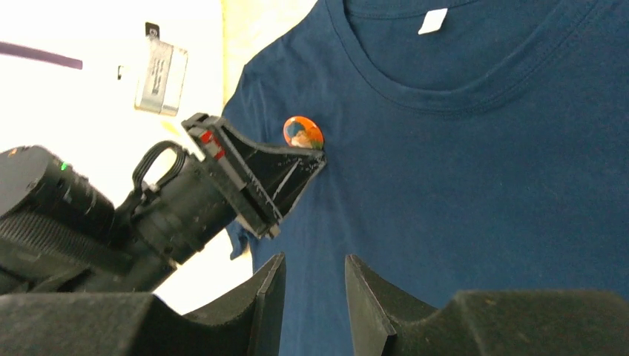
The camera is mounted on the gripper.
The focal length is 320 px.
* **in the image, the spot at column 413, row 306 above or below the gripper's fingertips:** below
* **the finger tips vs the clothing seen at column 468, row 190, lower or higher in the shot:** lower
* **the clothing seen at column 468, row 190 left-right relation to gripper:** right
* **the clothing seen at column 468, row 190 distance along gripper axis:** 3 inches
